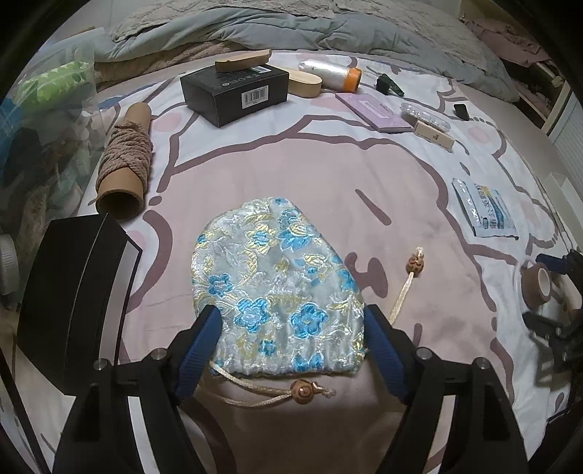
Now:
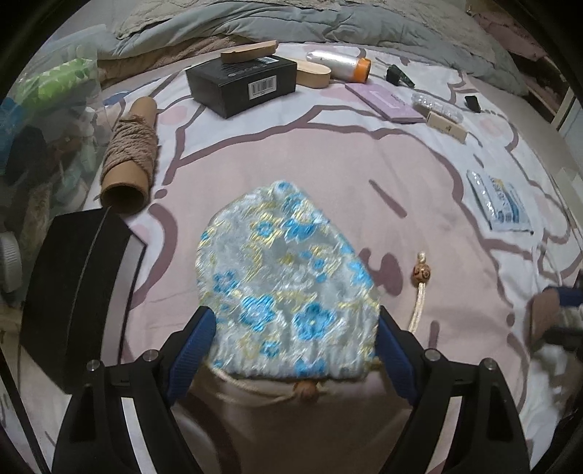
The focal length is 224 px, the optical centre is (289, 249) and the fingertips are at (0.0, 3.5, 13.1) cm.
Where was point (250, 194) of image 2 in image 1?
[247, 205]
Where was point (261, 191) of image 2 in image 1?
[258, 204]
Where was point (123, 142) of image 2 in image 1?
[119, 148]
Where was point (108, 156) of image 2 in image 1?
[104, 162]
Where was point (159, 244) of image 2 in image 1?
[154, 250]
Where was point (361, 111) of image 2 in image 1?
[350, 121]
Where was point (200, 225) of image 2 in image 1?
[196, 230]
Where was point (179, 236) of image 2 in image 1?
[173, 242]
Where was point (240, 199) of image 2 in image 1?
[237, 209]
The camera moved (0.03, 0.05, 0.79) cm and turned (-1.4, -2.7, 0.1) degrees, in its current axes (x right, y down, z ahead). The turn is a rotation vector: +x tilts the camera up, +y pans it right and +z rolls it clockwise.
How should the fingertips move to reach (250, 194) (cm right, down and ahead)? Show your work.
In image 1: (247, 205)
Lens distortion: small
With the camera's turn undone = (247, 205) rotated by (1.4, 2.7, -0.1) degrees = (258, 200)
Shift in x = 258 − 250 = 8 px, too small to triangulate
Depth by eye ≈ 13.9 cm
Right of the camera = (x − centre x) × depth / focal length = (250 − 289) × 13.9 / 224 = -2.4 cm
Down from the camera = (y − centre y) × depth / focal length = (194 − 249) × 13.9 / 224 = -3.4 cm
From the fingertips = (right, down, depth) − fingertips = (-2.4, -3.4, 13.9) − (0.0, 3.5, 13.1) = (-2.4, -6.9, 0.8) cm
Would the fingertips close on that exact spot? no
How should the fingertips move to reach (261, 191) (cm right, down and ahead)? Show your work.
In image 1: (258, 204)
Lens distortion: small
With the camera's turn undone = (258, 204) rotated by (1.4, 2.7, -0.1) degrees = (268, 199)
Shift in y = 199 − 191 = 8 px, too small to triangulate
Depth by eye ≈ 13.8 cm
Right of the camera = (x − centre x) × depth / focal length = (261 − 289) × 13.8 / 224 = -1.7 cm
Down from the camera = (y − centre y) × depth / focal length = (191 − 249) × 13.8 / 224 = -3.6 cm
From the fingertips = (right, down, depth) − fingertips = (-1.7, -3.6, 13.8) − (0.0, 3.5, 13.1) = (-1.7, -7.1, 0.7) cm
Would the fingertips close on that exact spot? no
